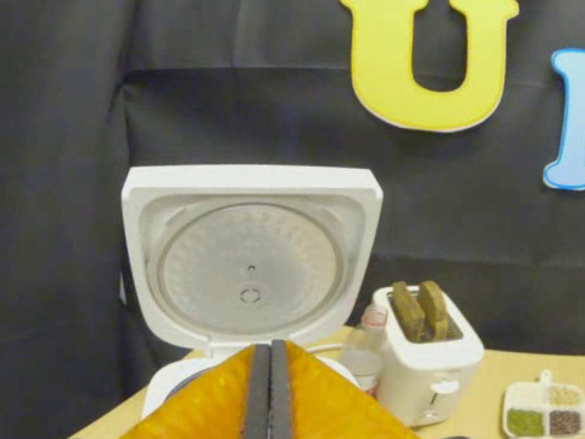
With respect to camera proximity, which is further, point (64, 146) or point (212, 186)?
point (64, 146)

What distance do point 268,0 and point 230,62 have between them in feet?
0.621

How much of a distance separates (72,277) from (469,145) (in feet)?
3.076

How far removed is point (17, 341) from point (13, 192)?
0.377 m

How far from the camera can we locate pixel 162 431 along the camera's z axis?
8.3cm

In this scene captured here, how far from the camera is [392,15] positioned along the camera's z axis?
0.658 meters

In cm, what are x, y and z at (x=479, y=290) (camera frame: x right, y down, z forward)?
(41.1, 18.5, 77.0)

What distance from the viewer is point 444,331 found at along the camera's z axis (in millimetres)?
521

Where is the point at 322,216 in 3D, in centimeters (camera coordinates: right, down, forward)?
(3.1, -0.3, 39.6)

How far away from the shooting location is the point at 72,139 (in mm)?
758

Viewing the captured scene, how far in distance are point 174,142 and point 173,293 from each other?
581 millimetres

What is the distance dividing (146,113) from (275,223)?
681 millimetres

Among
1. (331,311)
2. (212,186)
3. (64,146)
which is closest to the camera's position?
(212,186)

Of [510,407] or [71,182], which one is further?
[71,182]

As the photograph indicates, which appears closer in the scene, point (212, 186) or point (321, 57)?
point (212, 186)

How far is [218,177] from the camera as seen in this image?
364 millimetres

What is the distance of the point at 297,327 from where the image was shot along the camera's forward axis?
475mm

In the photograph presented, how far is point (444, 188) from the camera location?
2.419 ft

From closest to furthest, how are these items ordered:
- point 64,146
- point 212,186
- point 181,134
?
point 212,186
point 64,146
point 181,134

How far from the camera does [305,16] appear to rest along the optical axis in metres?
0.725

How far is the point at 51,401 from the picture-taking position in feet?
2.387

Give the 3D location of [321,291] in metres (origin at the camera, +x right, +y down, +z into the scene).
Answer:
(0.035, 0.098, 0.453)

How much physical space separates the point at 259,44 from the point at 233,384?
0.829 m
